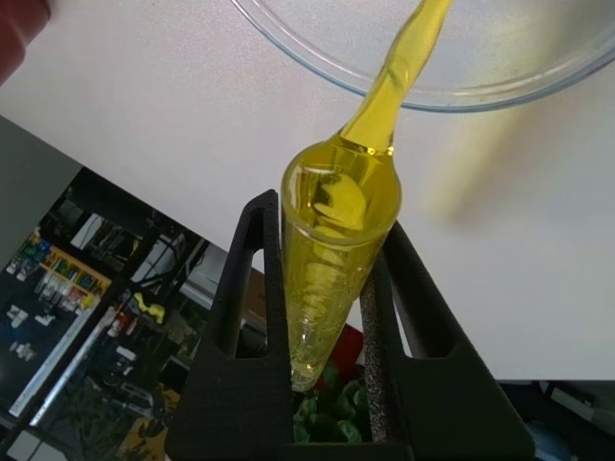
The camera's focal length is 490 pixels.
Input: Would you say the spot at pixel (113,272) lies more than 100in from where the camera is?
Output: No.
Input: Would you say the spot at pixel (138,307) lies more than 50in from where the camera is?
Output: Yes.
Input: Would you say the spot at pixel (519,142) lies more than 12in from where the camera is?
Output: No.
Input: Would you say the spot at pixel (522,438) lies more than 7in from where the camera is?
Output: No.
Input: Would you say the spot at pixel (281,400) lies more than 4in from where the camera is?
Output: No.
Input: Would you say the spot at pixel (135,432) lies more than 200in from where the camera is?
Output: No.
